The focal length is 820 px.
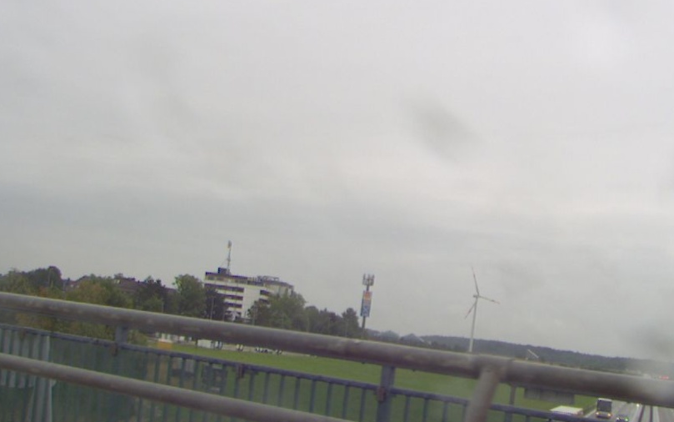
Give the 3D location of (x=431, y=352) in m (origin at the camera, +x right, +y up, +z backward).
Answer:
(0.28, -0.41, -2.41)

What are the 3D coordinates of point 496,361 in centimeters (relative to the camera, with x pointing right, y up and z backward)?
(46, -41, -231)

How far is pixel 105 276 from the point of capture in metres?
67.3

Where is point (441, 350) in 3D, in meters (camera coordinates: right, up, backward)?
(0.31, -0.40, -2.42)

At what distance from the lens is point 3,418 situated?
7108 mm

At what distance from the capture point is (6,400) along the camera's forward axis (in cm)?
706

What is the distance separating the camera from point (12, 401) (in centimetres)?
704

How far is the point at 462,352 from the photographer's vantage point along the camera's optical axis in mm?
2359

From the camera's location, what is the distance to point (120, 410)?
250 inches

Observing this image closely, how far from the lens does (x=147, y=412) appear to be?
20.3 ft

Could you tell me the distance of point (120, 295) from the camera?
6718 centimetres

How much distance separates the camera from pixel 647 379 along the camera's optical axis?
207 cm
